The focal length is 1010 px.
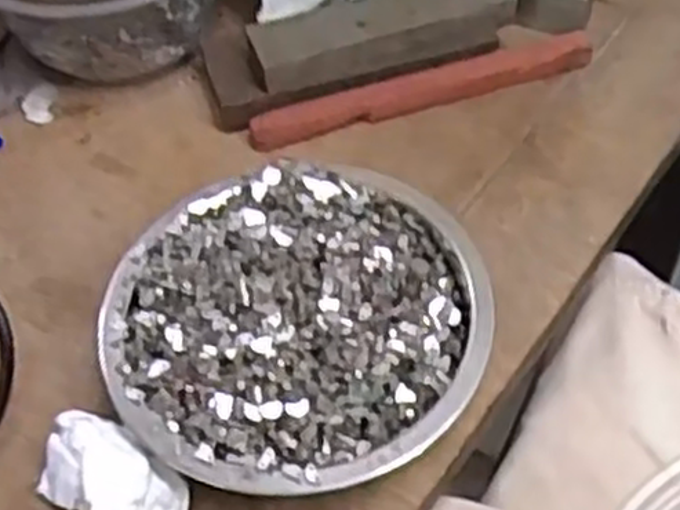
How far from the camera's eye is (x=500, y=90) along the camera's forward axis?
419mm

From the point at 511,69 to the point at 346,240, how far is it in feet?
0.402

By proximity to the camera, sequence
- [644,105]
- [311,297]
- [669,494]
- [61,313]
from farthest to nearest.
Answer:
[644,105] → [61,313] → [311,297] → [669,494]

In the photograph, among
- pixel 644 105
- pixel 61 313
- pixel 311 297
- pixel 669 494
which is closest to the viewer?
pixel 669 494

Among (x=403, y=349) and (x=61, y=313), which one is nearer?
(x=403, y=349)

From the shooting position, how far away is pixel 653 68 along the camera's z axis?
1.394 ft

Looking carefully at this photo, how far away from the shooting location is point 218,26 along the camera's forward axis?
44.6 centimetres

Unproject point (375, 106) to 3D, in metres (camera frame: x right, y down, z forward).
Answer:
(0.015, -0.060, 0.411)

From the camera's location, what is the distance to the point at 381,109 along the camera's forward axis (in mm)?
412

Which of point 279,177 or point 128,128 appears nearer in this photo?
point 279,177

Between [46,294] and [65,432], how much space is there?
2.81 inches

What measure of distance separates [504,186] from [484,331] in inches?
3.38

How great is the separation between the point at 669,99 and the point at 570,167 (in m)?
0.062

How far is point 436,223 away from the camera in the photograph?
0.355 metres

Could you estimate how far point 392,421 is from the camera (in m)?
0.316

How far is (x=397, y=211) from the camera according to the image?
14.10 inches

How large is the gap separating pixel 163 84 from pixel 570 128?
169 millimetres

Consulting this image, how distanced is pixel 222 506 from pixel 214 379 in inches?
1.57

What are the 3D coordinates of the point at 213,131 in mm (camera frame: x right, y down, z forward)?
(-50, -50, 417)

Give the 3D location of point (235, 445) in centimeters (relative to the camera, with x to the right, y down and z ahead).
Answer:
(-3.0, 5.6, 30.4)

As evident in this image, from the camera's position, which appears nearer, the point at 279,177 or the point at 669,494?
the point at 669,494

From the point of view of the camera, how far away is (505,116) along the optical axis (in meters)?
0.411

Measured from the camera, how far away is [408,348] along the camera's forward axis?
1.086 feet
